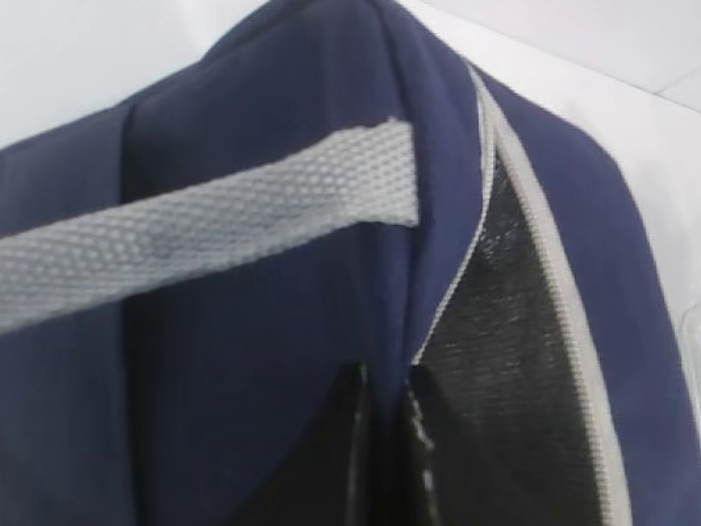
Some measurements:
(1) Give the 3D distance separating the spot at (643, 182) and the spot at (643, 190).
Solution: 0.010 m
(2) Distance of the spot at (322, 446) from the lens?
A. 0.088 m
B. 0.061 m
C. 0.127 m
D. 0.182 m
Solution: A
(3) I'm checking: the spot at (435, 395) further than 0.05 m from the camera?
A. Yes
B. No
Solution: A
(4) Camera distance of the spot at (643, 190)?
A. 1.385 m
B. 0.660 m
C. 2.907 m
Solution: B
(5) From where the camera stands, is the spot at (441, 509) or the spot at (643, 182) closer?
A. the spot at (441, 509)
B. the spot at (643, 182)
Solution: A
(6) Depth estimate for the spot at (347, 447), please.
A. 0.159 m
B. 0.026 m
C. 0.087 m
D. 0.048 m
Solution: C
(7) Let me know the depth of the spot at (671, 8).
A. 0.354 m
B. 0.585 m
Solution: B
